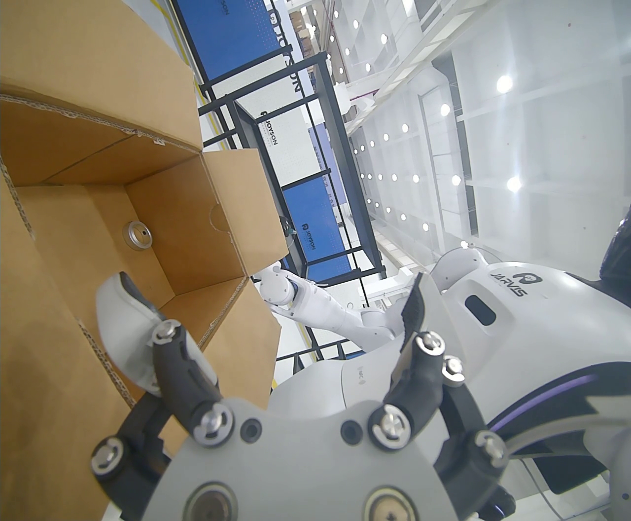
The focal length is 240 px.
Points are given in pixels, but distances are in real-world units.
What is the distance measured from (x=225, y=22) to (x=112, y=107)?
3.35 meters

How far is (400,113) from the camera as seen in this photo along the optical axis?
5.60 meters

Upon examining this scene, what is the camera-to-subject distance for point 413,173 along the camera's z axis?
5.90 metres

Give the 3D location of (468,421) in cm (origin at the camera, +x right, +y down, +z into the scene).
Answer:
(5.2, 4.9, 7.0)

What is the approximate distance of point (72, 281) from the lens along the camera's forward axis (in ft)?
0.89

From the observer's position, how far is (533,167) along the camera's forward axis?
3919 mm

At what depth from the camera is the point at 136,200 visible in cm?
40.2

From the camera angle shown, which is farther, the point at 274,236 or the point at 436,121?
the point at 436,121

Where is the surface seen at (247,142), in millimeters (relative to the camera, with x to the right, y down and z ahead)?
(-198, -445, 854)

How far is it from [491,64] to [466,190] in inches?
89.41

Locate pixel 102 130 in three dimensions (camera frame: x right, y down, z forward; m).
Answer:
(-0.188, -0.126, 0.209)

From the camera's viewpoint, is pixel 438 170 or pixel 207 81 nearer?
pixel 207 81

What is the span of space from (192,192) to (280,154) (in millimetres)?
2807

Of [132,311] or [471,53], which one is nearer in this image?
[132,311]

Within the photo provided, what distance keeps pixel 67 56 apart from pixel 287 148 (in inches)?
118.80

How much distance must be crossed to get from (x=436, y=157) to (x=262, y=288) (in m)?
6.19

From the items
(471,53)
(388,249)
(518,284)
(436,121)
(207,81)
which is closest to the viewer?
(518,284)

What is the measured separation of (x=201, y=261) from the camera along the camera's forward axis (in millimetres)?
433

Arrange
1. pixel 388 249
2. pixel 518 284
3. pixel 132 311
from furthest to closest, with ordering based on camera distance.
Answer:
pixel 388 249
pixel 518 284
pixel 132 311

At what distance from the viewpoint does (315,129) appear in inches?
110.53

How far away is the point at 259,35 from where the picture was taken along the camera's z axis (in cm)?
242.5

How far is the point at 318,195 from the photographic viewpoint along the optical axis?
305.5 centimetres

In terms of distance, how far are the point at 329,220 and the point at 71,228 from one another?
3009mm
